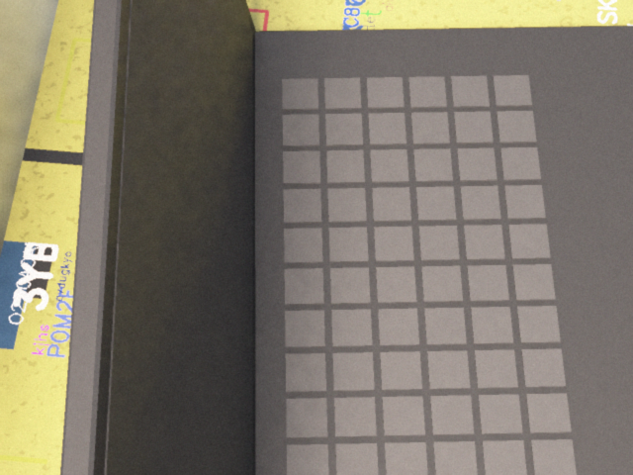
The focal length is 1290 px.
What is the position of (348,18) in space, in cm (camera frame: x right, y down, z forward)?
(1.5, -10.4, 61.1)

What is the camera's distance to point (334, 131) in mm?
566

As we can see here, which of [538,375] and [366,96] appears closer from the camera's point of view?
[538,375]

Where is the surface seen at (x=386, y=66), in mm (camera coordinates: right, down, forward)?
(32, -77, 583)

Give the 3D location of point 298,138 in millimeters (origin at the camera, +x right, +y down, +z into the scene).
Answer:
(-8, -44, 564)

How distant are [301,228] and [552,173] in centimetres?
11.2

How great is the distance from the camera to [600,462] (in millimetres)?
498

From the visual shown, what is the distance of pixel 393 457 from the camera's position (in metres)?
0.497

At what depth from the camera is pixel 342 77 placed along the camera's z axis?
0.580 metres

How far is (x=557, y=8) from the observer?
24.18 inches

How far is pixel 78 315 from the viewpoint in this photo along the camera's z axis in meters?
0.315

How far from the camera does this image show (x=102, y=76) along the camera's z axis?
34.7cm

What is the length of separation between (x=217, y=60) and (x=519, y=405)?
0.586 ft

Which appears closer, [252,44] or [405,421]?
[405,421]

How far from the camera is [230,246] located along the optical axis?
484 mm

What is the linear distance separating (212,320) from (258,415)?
0.080m

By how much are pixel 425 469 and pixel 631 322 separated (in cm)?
10.7

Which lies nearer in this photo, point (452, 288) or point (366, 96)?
point (452, 288)

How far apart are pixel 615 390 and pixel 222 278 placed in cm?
16.7

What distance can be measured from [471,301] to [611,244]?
0.217 feet

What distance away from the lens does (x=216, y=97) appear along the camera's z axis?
1.581 ft
